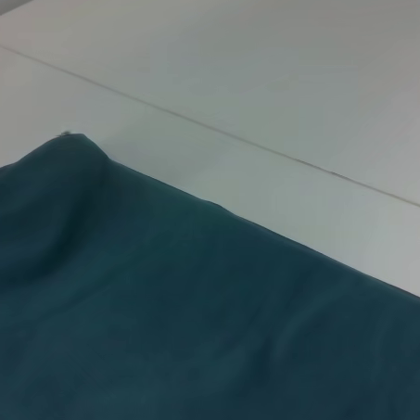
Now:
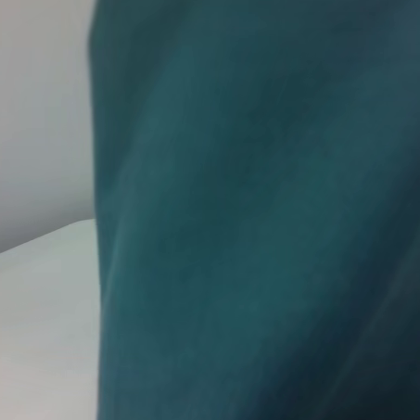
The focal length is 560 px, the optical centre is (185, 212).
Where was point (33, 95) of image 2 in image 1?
out of view
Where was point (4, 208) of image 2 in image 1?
out of view
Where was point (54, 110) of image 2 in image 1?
out of view
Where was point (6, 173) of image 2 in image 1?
out of view
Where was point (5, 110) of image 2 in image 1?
out of view
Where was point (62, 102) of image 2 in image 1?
out of view
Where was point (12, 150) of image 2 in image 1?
out of view
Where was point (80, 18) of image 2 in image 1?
out of view
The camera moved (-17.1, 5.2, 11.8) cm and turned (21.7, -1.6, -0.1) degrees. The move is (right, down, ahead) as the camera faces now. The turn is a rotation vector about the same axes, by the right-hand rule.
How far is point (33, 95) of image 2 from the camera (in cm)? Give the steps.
In image 1: out of view, so can't triangulate
Estimated depth ≈ 68.6 cm
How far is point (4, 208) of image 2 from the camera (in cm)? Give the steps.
In image 1: out of view, so can't triangulate
Estimated depth ≈ 68.8 cm
